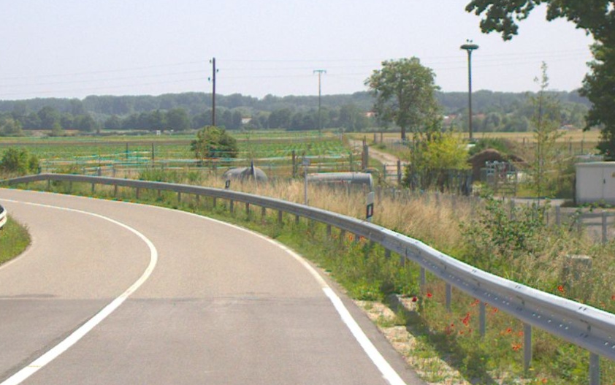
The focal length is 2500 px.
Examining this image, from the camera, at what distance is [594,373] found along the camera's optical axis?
65.4 ft

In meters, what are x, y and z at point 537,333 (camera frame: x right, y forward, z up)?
(2.14, 23.50, -1.31)

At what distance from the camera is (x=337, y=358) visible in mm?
23305

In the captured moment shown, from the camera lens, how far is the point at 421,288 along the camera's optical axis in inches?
1372

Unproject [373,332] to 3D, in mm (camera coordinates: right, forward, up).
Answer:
(715, 27177, -1501)

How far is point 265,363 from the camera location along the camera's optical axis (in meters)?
22.4

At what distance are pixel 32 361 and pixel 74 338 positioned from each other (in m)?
3.30

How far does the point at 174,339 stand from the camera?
25655 mm

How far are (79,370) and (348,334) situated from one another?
6203 millimetres

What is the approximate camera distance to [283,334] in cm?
2663

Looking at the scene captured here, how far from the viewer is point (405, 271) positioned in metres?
35.3

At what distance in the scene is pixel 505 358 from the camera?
22.2 m

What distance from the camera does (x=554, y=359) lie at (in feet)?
74.8

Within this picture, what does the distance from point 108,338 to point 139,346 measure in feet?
3.83

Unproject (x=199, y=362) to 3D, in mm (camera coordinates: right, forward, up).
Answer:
(-967, 22300, -1507)
